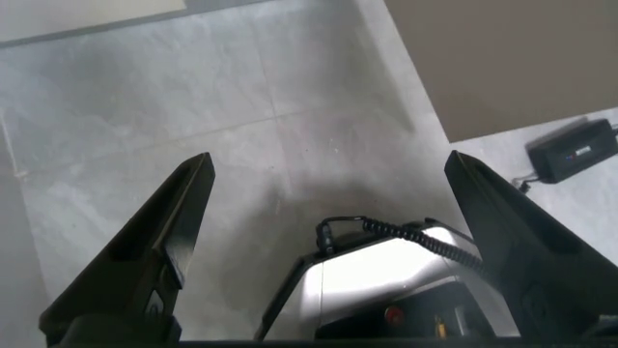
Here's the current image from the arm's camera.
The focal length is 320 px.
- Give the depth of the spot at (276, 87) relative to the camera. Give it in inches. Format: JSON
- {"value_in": 27.7}
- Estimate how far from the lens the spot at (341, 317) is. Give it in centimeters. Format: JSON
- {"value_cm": 47.1}
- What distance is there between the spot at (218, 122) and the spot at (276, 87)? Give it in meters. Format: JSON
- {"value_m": 0.153}
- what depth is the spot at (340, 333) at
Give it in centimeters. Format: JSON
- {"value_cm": 46.3}
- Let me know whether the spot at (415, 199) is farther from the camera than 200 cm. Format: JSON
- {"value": false}
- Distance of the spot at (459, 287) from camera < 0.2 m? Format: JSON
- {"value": false}
